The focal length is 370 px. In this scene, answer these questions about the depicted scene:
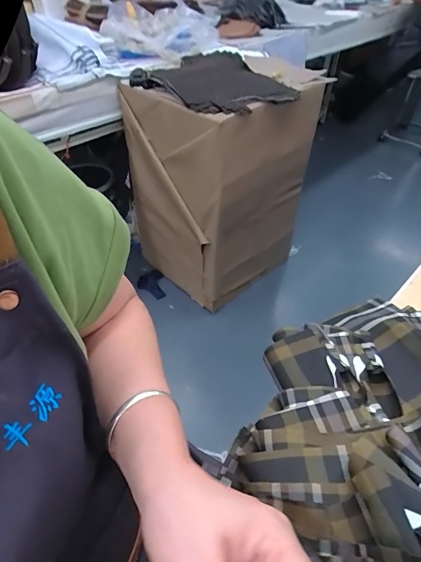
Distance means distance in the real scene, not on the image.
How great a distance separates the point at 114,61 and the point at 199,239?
0.58m

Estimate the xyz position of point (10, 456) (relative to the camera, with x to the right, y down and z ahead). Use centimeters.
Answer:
(-10.9, 9.6, 20.2)

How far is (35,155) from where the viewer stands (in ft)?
0.72

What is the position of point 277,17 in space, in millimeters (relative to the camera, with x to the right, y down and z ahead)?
(268, -1043, 1461)

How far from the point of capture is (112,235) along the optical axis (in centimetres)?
28.0

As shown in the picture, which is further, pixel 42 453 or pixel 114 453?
pixel 114 453

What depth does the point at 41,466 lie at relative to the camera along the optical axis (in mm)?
213

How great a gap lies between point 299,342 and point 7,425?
0.859ft

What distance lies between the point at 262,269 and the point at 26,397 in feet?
4.14

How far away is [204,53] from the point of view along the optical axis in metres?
1.18

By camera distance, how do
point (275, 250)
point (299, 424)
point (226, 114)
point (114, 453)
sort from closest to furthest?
point (114, 453), point (299, 424), point (226, 114), point (275, 250)

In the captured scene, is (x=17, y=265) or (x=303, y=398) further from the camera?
(x=303, y=398)

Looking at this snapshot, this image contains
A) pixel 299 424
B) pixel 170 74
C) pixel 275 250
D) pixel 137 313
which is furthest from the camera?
pixel 275 250

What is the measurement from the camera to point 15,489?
0.20 m

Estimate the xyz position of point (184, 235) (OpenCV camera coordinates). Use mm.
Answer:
(-87, -152, 1226)

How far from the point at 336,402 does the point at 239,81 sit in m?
1.01

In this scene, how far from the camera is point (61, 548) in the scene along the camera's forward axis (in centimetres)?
23.2

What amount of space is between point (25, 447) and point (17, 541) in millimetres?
51

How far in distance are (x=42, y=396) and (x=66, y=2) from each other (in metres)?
1.77

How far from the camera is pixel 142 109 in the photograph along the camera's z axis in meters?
1.05

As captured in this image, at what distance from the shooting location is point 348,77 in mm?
2241

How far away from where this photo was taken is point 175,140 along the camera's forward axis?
1030mm

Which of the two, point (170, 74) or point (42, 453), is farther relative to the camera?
point (170, 74)
